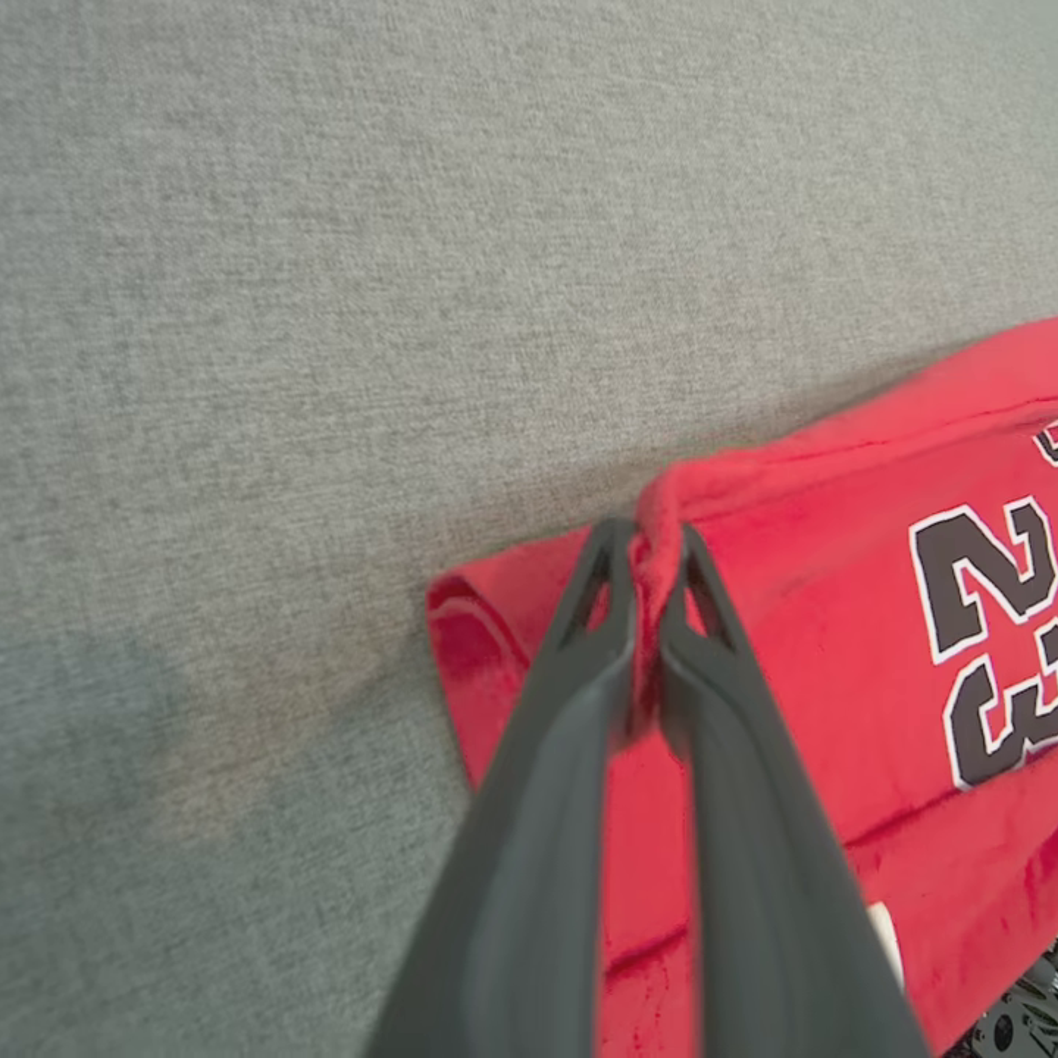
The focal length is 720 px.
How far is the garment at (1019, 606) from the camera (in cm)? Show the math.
Actual span ≈ 20.1 cm
Edges: (1016, 974), (1022, 326)
Span in pixels = √((1022 - 1016)² + (974 - 326)²) = 648 px
Distance = focal length × actual span / span in pixels = 720 × 20.1 / 648 = 22.3 cm
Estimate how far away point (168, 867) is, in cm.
11.0
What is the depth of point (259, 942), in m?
0.115
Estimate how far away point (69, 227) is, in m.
0.114
